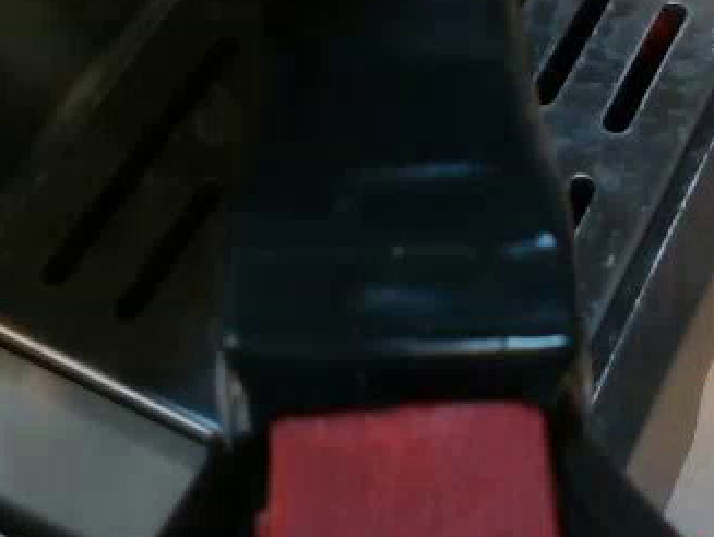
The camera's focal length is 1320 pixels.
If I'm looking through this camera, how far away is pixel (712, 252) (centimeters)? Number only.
25.1
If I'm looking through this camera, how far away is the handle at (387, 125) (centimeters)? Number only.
10.0
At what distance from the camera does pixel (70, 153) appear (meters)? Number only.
0.258
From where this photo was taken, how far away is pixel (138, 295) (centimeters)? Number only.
24.1
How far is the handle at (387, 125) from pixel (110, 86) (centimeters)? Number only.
17.6
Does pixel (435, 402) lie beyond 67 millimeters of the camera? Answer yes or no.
yes
